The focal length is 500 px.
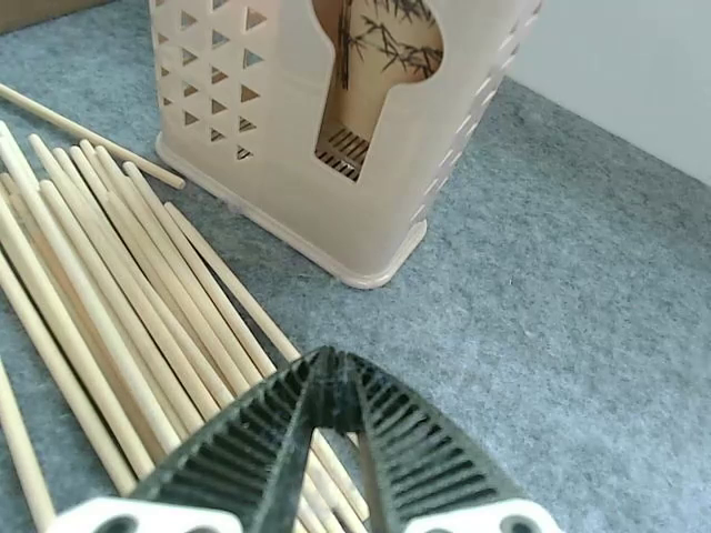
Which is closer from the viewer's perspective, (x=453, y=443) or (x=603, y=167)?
(x=453, y=443)

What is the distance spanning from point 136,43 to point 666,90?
37.8cm

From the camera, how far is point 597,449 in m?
0.222

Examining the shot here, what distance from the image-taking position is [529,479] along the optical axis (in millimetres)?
205

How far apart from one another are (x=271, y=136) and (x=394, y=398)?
0.465 feet

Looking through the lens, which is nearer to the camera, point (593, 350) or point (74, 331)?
point (74, 331)

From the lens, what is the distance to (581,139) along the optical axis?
394mm

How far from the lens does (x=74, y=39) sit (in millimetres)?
298

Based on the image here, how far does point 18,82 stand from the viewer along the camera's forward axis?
26.3cm

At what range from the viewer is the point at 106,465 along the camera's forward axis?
0.164 metres

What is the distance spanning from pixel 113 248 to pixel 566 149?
316 millimetres

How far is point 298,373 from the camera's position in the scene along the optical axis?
0.113 meters

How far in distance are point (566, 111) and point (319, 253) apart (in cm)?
28.4

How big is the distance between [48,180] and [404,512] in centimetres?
23.0

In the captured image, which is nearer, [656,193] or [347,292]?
[347,292]

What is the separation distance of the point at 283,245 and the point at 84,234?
0.277ft

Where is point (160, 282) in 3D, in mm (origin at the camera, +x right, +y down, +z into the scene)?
(-86, 6, 206)

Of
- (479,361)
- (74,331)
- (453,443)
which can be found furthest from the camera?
(479,361)

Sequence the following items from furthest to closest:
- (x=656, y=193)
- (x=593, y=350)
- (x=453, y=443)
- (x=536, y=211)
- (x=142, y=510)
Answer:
(x=656, y=193) → (x=536, y=211) → (x=593, y=350) → (x=453, y=443) → (x=142, y=510)

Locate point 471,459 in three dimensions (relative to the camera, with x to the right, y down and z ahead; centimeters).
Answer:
(1.8, 3.3, 8.6)

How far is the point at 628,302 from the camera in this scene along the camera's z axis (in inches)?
11.42

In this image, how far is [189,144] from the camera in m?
0.242

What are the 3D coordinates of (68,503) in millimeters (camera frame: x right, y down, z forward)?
(-95, 75, 157)
